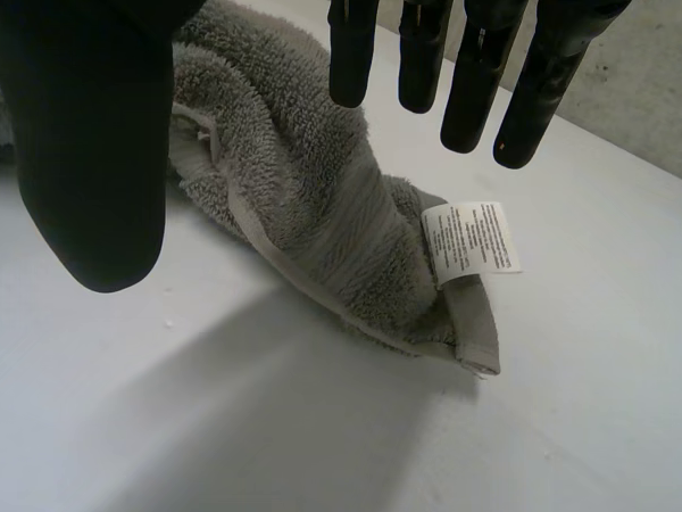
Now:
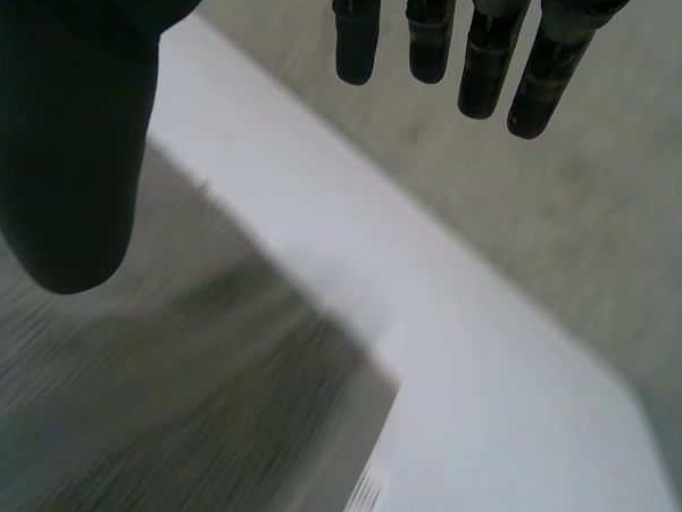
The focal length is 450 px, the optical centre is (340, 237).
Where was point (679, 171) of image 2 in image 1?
out of view
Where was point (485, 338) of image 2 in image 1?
out of view
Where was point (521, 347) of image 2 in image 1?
out of view
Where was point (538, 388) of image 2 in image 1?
out of view
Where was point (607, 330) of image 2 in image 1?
out of view
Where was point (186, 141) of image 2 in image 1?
[423, 162]
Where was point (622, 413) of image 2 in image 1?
out of view
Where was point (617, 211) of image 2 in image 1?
out of view
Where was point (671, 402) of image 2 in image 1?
out of view
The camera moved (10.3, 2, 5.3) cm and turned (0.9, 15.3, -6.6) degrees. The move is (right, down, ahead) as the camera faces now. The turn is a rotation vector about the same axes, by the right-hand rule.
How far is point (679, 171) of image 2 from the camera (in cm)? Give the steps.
In image 1: out of view, so can't triangulate
Estimated depth ≈ 50.2 cm
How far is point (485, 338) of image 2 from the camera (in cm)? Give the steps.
In image 1: out of view, so can't triangulate
Estimated depth ≈ 43.0 cm
